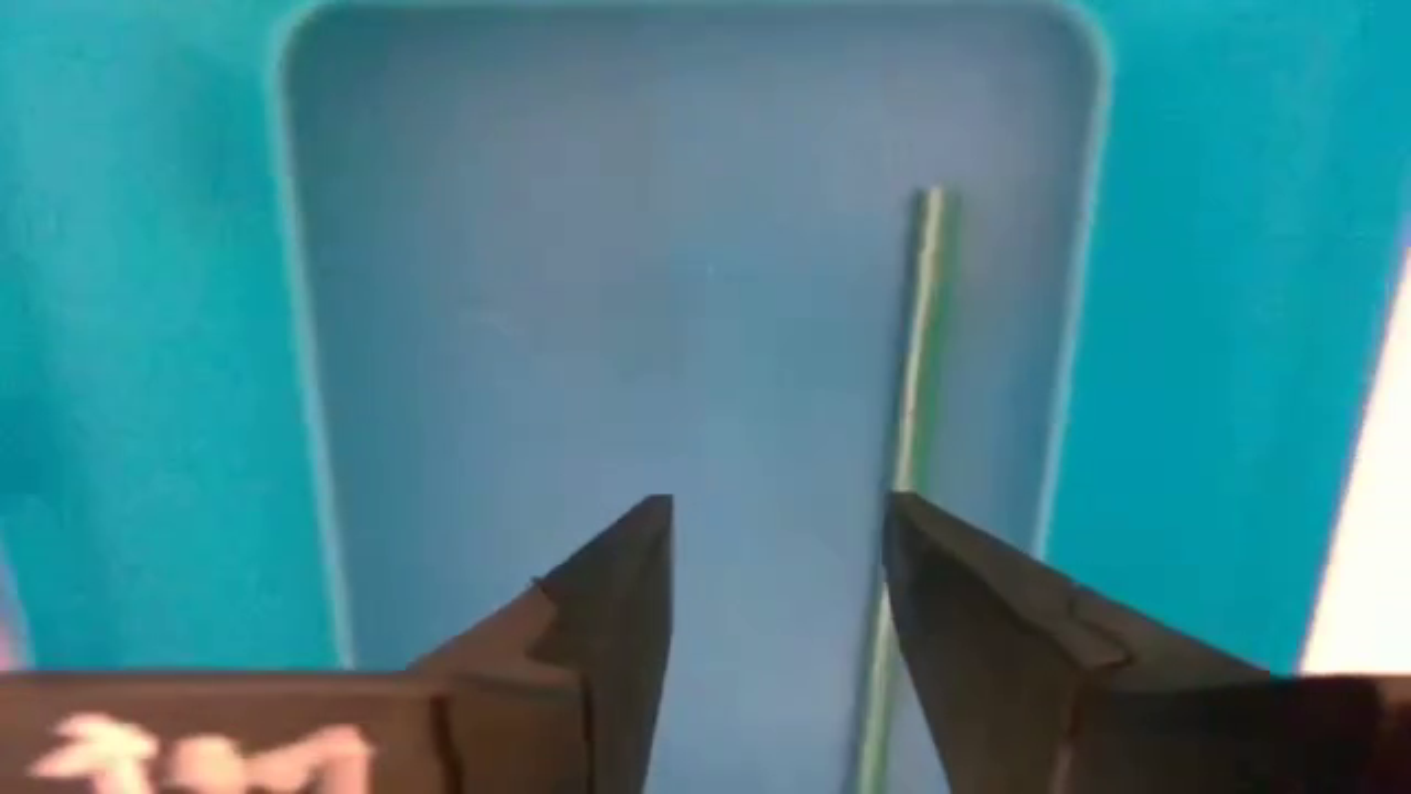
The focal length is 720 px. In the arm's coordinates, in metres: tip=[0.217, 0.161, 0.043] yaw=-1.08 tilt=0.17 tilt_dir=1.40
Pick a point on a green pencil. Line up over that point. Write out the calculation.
Green pencil: pixel (909, 398)
Spot straight below the gripper: (787, 432)
Offset right in the image ≈ 0.025 m
Offset up in the image ≈ 0.008 m
Image right, in the arm's axes = (cos(yaw), sin(yaw)) = (cos(-1.08), sin(-1.08)) = (0.471, -0.882)
Image up, in the arm's axes = (-sin(yaw), cos(yaw)) = (0.882, 0.471)
Move = offset right · image right + offset up · image up = 0.025 · (0.471, -0.882) + 0.008 · (0.882, 0.471) = (0.019, -0.018) m
Target = tip + move = (0.217, 0.161) + (0.019, -0.018) = (0.236, 0.143) m
Distance to move = √(0.019² + (-0.018)²) = 0.026 m
Lined up already (within 0.02 m)? 0.026 ≥ 0.02, so no
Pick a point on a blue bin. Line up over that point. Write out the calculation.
Blue bin: pixel (442, 263)
Spot straight below the gripper: (787, 432)
Offset right in the image ≈ -0.075 m
Offset up in the image ≈ 0.036 m
Image right, in the arm's axes = (cos(yaw), sin(yaw)) = (cos(-1.08), sin(-1.08)) = (0.471, -0.882)
Image up, in the arm's axes = (-sin(yaw), cos(yaw)) = (0.882, 0.471)
Move = offset right · image right + offset up · image up = -0.075 · (0.471, -0.882) + 0.036 · (0.882, 0.471) = (-0.004, 0.083) m
Target = tip + move = (0.217, 0.161) + (-0.004, 0.083) = (0.213, 0.244) m
Distance to move = √((-0.004)² + 0.083²) = 0.083 m
Lined up already (within 0.02 m)? 0.083 ≥ 0.02, so no
